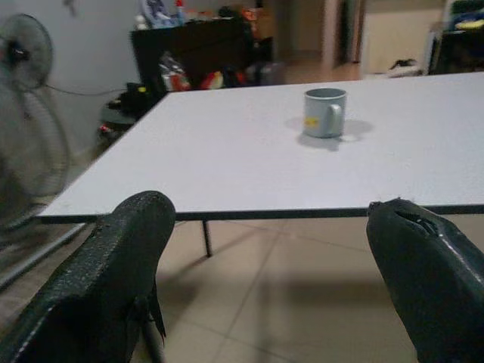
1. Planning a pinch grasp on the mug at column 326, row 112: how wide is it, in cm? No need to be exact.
About 7 cm
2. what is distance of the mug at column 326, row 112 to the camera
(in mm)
About 499 mm
